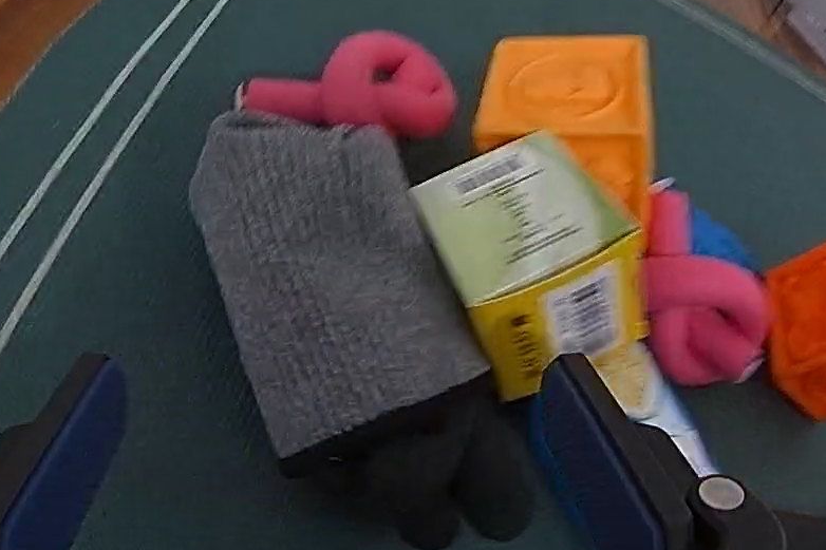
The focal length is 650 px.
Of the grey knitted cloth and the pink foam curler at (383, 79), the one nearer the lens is the grey knitted cloth.
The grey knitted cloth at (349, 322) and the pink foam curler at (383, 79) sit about 116 mm from each other.
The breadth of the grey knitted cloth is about 49 mm.
